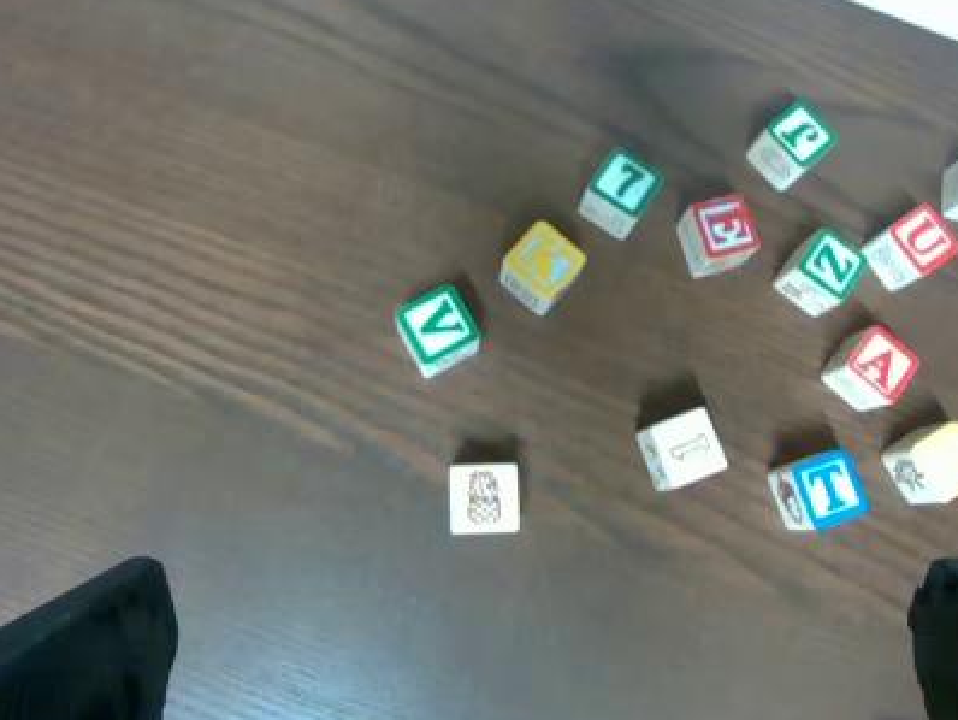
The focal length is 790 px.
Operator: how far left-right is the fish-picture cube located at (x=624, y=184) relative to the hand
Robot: Right 1.7 inches
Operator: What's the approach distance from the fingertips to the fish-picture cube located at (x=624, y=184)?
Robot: Roughly 12.4 inches
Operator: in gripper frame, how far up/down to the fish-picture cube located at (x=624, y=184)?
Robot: Down 1.4 inches
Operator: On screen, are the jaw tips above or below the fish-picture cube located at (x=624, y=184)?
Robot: Below
